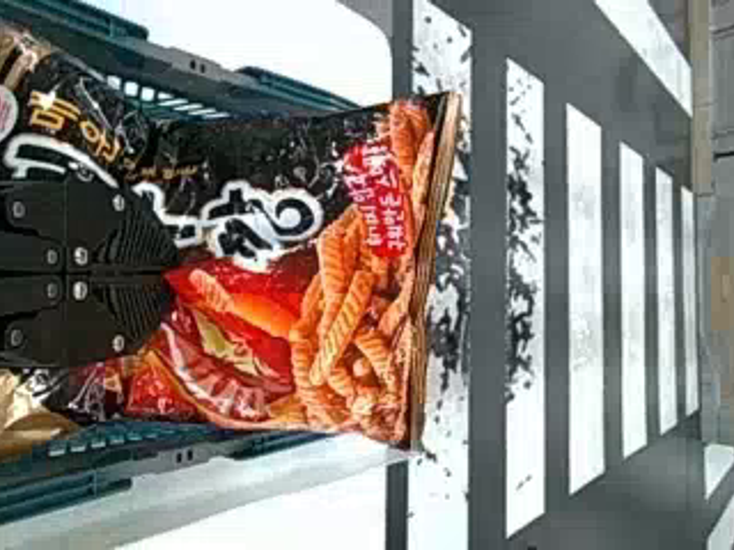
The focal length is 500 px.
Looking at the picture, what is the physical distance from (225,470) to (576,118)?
319.1 centimetres

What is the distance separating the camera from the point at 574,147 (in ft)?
9.895

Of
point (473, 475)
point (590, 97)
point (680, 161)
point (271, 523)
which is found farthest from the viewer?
point (680, 161)

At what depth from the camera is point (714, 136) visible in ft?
17.827

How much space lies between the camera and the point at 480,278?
2206mm

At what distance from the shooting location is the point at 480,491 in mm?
2170

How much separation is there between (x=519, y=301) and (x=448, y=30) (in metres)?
1.270

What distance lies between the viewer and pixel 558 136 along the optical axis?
2852mm

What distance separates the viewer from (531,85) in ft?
8.558

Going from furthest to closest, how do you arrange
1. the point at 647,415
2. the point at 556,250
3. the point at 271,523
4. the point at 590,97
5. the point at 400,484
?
the point at 647,415, the point at 590,97, the point at 556,250, the point at 400,484, the point at 271,523

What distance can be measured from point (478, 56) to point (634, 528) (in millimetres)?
3413

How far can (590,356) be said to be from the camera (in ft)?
10.223

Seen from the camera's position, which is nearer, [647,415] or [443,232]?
[443,232]

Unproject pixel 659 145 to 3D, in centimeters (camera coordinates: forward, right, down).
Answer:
(445.3, 252.9, -112.8)

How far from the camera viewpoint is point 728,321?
19.347 ft

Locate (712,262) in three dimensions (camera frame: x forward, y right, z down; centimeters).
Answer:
(574.1, 382.4, -14.1)

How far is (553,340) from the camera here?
107.85 inches

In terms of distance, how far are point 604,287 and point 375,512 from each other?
3171 mm

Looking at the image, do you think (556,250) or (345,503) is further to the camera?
(556,250)

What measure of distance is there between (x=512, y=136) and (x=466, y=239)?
0.670m

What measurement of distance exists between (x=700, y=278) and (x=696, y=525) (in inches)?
98.03

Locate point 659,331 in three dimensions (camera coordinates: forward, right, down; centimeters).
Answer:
(430.2, 243.7, 47.1)

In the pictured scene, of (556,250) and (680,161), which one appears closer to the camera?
(556,250)
